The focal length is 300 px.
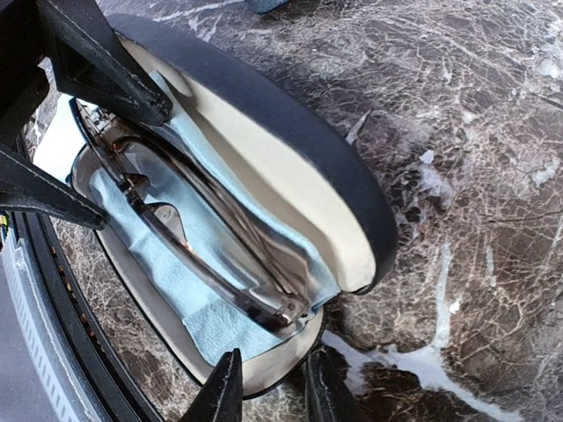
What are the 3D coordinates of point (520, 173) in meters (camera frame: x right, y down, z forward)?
(0.090, -0.014, 0.084)

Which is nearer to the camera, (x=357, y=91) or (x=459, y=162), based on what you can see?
(x=459, y=162)

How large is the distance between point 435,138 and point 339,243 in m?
0.06

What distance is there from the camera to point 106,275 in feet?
0.55

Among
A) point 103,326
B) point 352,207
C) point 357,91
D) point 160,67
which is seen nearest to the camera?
point 352,207

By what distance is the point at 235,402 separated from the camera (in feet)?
0.26

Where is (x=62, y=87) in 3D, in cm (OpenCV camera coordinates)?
(-10.3, -6.1, 11.4)

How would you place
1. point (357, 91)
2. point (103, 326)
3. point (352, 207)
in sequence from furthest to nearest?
point (103, 326) > point (357, 91) > point (352, 207)

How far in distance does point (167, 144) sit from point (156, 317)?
0.240 ft

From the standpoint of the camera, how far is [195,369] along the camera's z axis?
0.10 metres

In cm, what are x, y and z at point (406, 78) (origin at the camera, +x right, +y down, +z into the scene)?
(5.6, -5.6, 11.1)

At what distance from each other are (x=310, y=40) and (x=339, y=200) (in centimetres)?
10.8

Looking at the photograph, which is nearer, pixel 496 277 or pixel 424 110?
pixel 496 277

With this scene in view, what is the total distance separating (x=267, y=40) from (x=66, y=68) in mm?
106

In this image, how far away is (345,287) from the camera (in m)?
0.09

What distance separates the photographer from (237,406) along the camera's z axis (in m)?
0.08

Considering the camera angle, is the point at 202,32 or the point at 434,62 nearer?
the point at 434,62

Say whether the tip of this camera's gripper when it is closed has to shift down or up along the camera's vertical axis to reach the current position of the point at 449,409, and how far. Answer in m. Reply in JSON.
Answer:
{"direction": "down", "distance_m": 0.018}

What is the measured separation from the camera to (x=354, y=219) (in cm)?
6.9

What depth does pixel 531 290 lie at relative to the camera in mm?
75

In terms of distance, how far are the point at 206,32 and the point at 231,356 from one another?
0.627 ft

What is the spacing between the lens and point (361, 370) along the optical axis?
0.315ft

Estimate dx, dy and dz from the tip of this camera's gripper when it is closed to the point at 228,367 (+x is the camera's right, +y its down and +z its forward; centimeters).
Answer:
(-1.4, -0.6, -1.3)

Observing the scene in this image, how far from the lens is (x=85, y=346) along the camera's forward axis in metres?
0.17

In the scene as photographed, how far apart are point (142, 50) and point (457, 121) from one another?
0.12 metres

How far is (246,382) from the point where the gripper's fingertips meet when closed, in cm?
1.9

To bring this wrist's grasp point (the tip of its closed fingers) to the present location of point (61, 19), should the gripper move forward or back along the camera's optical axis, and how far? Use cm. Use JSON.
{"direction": "back", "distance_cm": 2.0}
